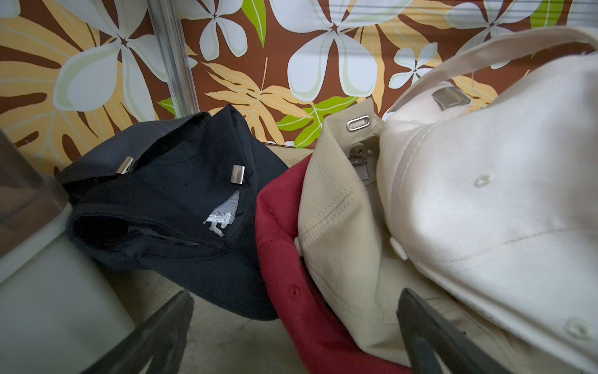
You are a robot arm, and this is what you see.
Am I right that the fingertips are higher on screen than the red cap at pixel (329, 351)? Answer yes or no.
Yes.

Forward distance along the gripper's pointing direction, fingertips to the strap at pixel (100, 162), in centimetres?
The strap at pixel (100, 162) is 15.9 cm ahead.

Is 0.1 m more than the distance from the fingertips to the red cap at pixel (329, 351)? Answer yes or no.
yes

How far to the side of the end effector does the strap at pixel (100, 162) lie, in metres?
Maybe 0.221 m to the left.

